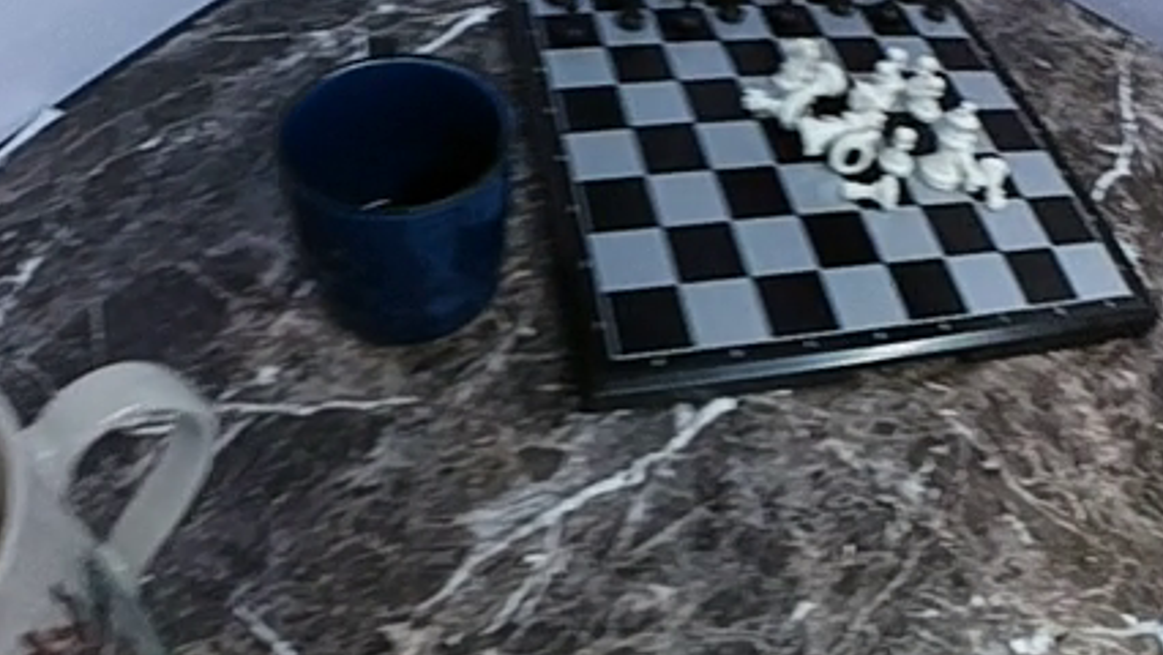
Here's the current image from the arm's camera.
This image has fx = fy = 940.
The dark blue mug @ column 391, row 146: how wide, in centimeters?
7.7
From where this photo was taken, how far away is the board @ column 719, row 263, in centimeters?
38.5
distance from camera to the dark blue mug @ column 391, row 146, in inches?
15.3
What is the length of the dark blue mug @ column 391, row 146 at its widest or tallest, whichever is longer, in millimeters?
114
